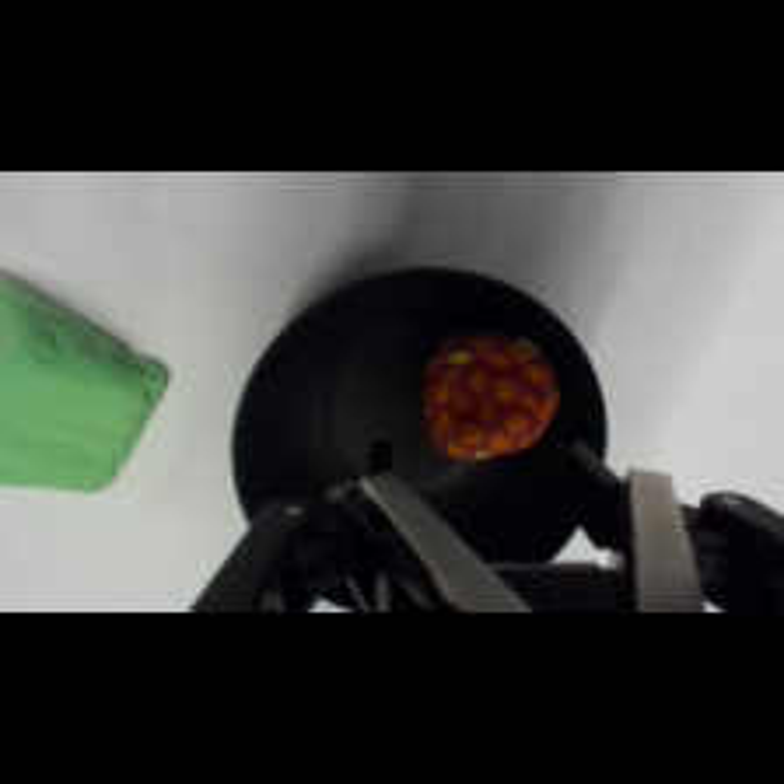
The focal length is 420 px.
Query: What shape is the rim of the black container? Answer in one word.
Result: Round
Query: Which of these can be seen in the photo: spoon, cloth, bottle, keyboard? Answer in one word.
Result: Cloth
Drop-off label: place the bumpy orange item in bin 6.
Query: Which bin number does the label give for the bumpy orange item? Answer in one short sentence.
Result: The label says it should go in bin 6.
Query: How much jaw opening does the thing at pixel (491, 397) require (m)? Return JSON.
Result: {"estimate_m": 0.062}
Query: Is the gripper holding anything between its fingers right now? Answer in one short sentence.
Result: No, the gripper's fingers are open and not holding anything.
